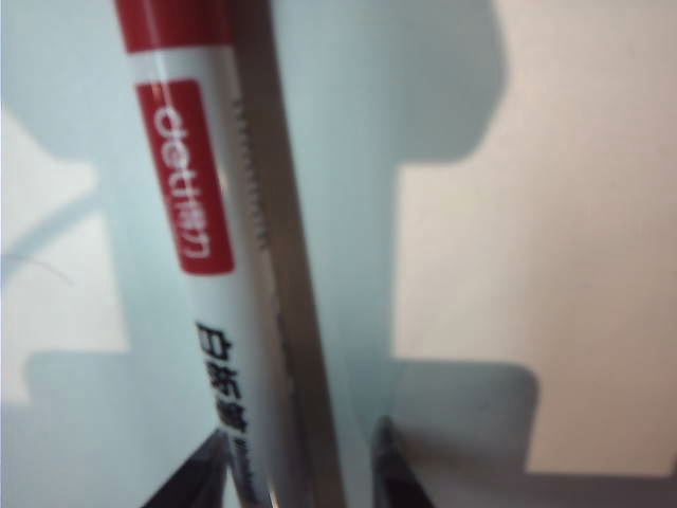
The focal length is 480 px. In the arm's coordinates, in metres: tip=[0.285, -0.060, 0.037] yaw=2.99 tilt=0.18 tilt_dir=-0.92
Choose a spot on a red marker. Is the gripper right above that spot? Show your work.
Red marker: at (177, 39)
Spot straight below the gripper: (300, 447)
Gap right in the picture ≈ -0.014 m
Gap up in the picture ≈ 0.074 m
Picture right, in the arm's axes = (cos(yaw), sin(yaw)) = (cos(2.99), sin(2.99)) = (-0.989, 0.151)
Picture up, in the arm's axes = (-sin(yaw), cos(yaw)) = (-0.151, -0.989)
Move = gap right · picture right + gap up · picture up = -0.014 · (-0.989, 0.151) + 0.074 · (-0.151, -0.989) = (0.003, -0.075) m
Target = tip + move = (0.285, -0.060) + (0.003, -0.075) = (0.288, -0.135) m
Length of the move = √(0.003² + (-0.075)²) = 0.075 m
Lined up (within 0.02 m)? 0.075 ≥ 0.02, so no
